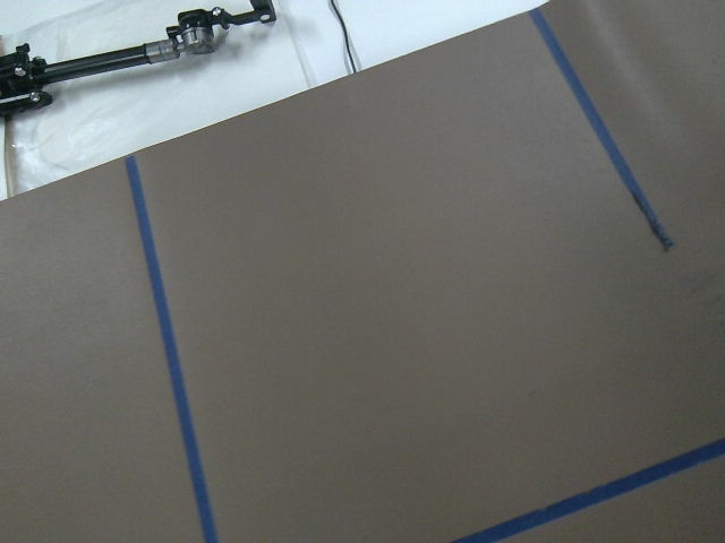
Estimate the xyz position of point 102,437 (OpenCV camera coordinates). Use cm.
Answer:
(-20.7, 13.0, 41.8)

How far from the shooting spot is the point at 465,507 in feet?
1.251

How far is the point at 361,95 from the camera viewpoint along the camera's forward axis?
0.486m

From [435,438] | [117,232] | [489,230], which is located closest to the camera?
[435,438]

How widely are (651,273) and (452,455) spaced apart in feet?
0.699

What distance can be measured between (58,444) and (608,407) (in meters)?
0.429

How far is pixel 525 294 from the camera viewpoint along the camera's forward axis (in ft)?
1.381

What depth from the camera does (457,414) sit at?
400 mm

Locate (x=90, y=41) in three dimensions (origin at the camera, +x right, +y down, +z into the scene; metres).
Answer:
(-0.333, -0.285, 0.641)

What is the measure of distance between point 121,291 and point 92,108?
11.11 inches

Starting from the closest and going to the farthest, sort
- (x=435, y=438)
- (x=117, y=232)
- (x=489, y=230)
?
(x=435, y=438), (x=489, y=230), (x=117, y=232)

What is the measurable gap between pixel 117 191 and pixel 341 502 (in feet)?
1.096

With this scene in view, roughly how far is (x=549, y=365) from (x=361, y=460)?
16.0 cm

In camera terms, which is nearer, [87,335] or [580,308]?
[580,308]

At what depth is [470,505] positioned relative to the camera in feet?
1.251

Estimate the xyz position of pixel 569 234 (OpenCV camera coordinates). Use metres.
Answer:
(0.169, -0.033, 0.432)

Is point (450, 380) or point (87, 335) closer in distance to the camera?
point (450, 380)

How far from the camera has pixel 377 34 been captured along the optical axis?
0.623 m

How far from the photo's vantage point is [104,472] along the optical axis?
411 millimetres

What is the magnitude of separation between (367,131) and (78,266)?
282mm

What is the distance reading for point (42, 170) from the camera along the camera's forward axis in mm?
591

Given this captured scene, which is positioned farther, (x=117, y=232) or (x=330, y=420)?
(x=117, y=232)

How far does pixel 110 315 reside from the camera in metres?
0.447
